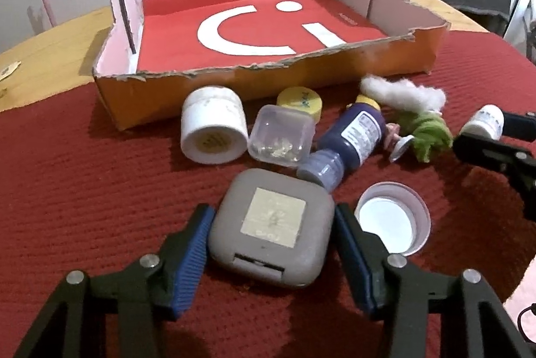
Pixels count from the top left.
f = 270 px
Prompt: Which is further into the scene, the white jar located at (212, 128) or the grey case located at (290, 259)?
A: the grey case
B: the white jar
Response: B

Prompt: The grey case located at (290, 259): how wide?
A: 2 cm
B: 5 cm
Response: B

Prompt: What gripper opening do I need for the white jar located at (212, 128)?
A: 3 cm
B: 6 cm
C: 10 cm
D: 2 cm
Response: A

